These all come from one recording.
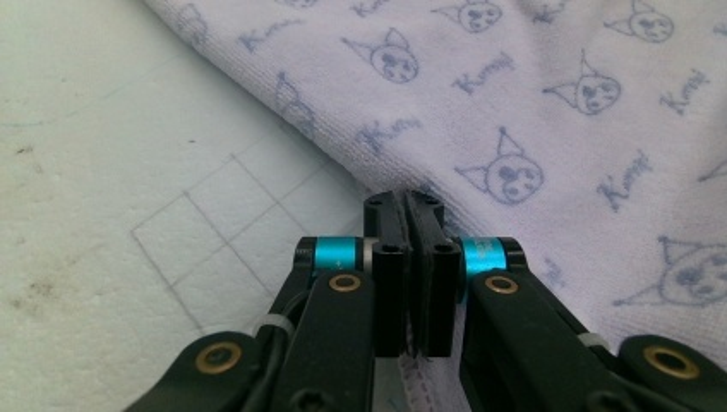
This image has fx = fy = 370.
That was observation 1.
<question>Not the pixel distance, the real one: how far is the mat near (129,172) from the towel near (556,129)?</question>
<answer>It's about 14.3 cm.</answer>
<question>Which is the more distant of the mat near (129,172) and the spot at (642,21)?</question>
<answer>The spot at (642,21) is farther.</answer>
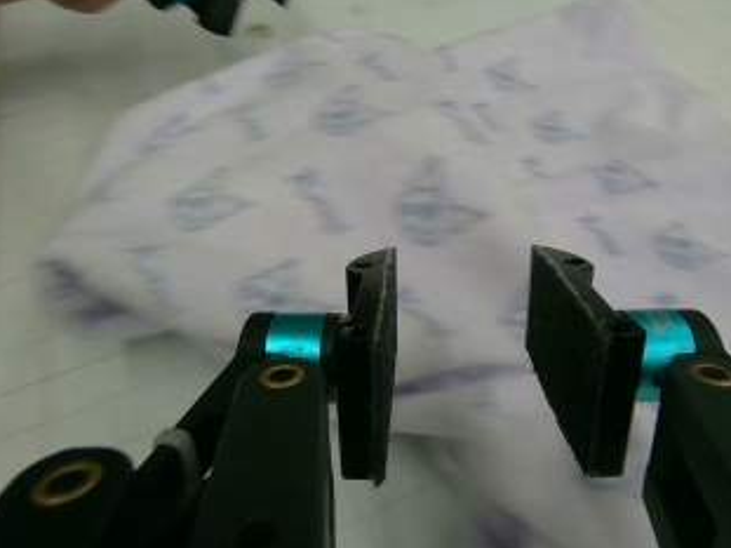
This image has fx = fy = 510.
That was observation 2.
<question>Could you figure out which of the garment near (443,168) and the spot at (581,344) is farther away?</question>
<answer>Looks like the garment near (443,168).</answer>
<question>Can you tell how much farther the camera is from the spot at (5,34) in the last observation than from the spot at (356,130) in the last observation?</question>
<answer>Around 12.1 cm, I think.</answer>
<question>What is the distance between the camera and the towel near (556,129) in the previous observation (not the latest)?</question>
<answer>Somewhere near 12.1 cm.</answer>
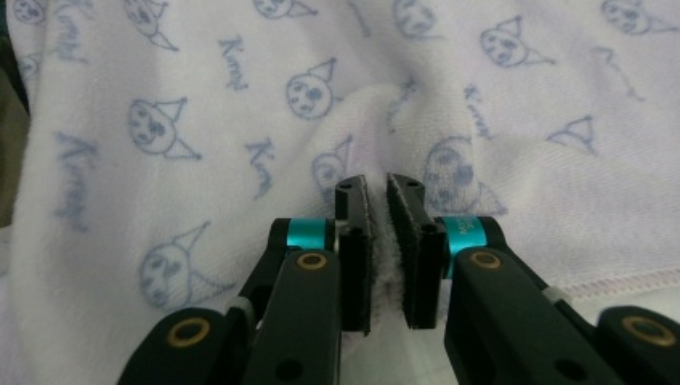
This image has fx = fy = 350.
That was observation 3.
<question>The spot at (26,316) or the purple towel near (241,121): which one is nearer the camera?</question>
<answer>The spot at (26,316) is closer to the camera.</answer>
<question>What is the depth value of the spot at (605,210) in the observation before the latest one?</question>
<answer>Roughly 23.1 cm.</answer>
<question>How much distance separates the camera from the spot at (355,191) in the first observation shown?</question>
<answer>Approximately 10.7 cm.</answer>
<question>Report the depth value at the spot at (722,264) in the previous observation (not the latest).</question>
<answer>Looks like 20.5 cm.</answer>
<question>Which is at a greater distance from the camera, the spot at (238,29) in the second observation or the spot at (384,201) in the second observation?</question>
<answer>That would be the spot at (238,29) in the second observation.</answer>
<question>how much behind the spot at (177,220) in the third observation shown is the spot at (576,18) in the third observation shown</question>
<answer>Something like 3.7 cm.</answer>
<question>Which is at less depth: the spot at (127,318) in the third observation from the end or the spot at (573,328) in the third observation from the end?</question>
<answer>The spot at (573,328) in the third observation from the end is closer to the camera.</answer>
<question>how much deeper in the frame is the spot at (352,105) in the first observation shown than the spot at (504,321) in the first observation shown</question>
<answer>Around 5.3 cm deeper.</answer>
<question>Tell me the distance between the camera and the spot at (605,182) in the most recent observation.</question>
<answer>10.0 cm, roughly.</answer>
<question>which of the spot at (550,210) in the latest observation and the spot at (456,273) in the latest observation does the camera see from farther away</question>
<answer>The spot at (550,210) in the latest observation lies farther out.</answer>
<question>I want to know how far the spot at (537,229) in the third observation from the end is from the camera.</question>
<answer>Looks like 9.9 cm.</answer>
